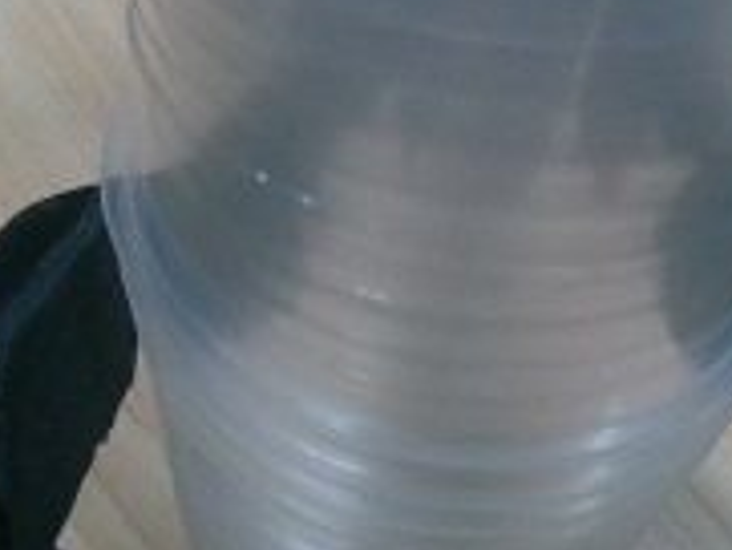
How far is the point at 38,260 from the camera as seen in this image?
81 mm

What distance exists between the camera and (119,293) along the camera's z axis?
9.3 centimetres

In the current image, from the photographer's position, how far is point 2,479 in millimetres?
71

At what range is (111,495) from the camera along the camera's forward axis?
179mm

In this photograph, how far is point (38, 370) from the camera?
7.6 centimetres

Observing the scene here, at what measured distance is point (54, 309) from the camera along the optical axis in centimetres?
7.8

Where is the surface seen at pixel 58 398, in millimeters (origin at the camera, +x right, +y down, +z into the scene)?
(-28, 11, 81)

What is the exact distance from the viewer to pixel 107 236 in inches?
3.53

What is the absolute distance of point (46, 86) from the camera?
10.12 inches

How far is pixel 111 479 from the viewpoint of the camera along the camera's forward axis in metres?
0.181
